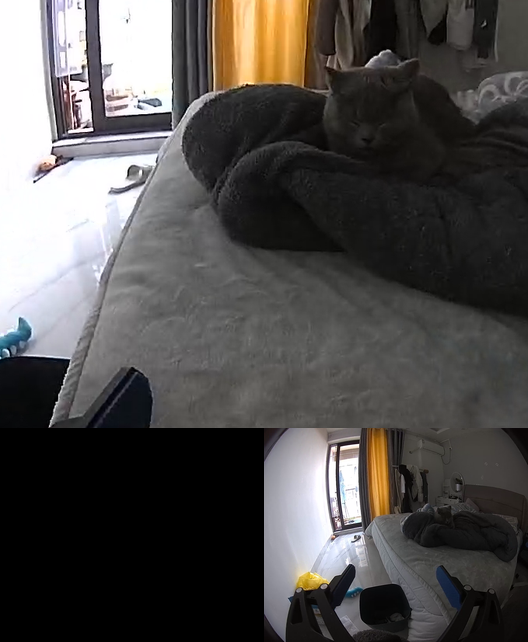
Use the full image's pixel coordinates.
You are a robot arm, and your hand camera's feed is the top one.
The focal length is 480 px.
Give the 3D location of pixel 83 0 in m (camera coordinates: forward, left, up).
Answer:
(2.234, 0.994, 1.119)

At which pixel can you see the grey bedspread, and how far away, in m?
[344, 350], 0.386 m

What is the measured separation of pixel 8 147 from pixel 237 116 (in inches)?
66.77

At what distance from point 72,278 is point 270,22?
4.548ft

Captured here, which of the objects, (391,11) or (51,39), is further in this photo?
(51,39)

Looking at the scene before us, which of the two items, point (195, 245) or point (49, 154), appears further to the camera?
point (49, 154)

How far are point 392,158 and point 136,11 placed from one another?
2195 millimetres

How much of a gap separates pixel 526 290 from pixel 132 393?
1.345 feet

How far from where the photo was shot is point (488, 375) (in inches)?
13.40

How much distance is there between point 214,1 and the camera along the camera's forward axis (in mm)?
1935

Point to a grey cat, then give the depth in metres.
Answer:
[383, 120], 0.527 metres

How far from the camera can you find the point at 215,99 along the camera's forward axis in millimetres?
625

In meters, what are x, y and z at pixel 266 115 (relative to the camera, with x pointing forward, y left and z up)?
(0.593, -0.001, 0.123)

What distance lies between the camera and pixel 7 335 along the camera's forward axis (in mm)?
1024

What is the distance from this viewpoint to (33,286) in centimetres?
129.2

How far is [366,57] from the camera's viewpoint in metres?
1.904

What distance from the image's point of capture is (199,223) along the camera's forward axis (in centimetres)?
63.2

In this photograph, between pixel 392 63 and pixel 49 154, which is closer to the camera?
pixel 392 63

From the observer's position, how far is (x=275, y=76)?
7.006ft
